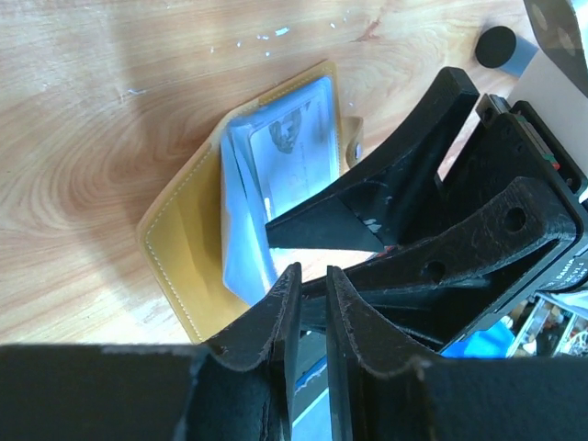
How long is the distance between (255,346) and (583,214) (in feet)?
0.352

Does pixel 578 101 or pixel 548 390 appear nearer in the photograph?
pixel 548 390

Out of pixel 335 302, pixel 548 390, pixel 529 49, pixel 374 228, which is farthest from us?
pixel 529 49

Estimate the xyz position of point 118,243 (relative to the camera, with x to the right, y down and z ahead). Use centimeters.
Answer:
(-7.7, 1.0, 18.0)

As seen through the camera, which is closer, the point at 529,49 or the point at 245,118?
the point at 245,118

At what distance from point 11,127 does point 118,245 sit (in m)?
0.064

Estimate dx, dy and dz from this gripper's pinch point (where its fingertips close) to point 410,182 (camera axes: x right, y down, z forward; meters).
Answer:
(0.046, -0.036, 0.029)

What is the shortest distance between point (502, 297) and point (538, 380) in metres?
0.120

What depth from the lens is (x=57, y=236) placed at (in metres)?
0.160

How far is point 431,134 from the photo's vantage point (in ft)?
0.528

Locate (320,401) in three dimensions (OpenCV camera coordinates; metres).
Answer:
(0.029, 0.197, 0.427)

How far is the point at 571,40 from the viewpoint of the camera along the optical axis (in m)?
0.115

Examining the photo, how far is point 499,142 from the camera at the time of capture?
0.488 feet

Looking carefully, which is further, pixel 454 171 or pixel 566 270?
pixel 454 171

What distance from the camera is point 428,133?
161mm

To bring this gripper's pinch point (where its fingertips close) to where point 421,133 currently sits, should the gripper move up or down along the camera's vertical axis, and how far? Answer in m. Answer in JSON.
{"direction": "up", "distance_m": 0.056}

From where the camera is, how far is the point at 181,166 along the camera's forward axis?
0.187 m

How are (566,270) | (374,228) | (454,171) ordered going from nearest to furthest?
1. (566,270)
2. (454,171)
3. (374,228)

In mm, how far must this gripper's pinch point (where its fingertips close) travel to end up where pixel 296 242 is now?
56

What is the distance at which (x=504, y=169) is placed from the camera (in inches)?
5.71

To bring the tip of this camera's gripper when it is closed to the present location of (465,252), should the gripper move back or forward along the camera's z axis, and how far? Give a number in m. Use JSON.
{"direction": "back", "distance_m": 0.018}

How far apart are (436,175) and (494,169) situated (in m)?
0.031

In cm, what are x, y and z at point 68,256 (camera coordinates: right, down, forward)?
(-9.2, 1.5, 16.6)

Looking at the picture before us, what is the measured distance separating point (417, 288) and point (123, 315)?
0.466 feet

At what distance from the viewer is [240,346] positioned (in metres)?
0.075

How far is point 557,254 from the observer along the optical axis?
0.120m

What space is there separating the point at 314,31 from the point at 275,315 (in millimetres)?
170
